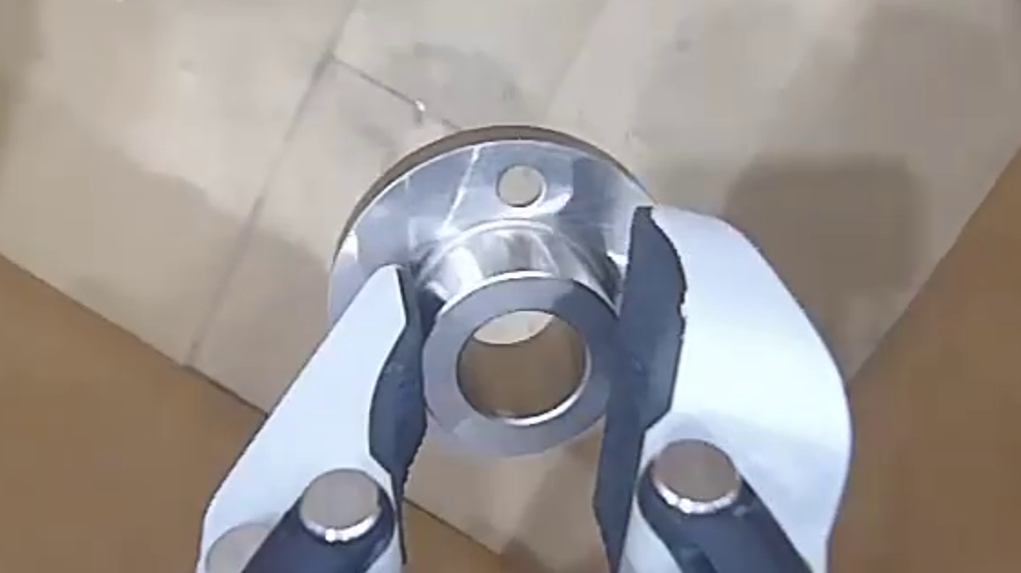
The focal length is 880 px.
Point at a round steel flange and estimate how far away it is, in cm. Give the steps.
Position in the image: (506, 231)
Edge pixels: (446, 440), (514, 127)
Apparent span = √((514 - 446)² + (440 - 127)²) = 320 px
Real span ≈ 4.7 cm
Distance from the camera = focal length × real span / apparent span = 880 × 4.7 / 320 = 12.9 cm
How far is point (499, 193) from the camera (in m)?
0.125
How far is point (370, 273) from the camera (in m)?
0.128
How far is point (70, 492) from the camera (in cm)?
21.3
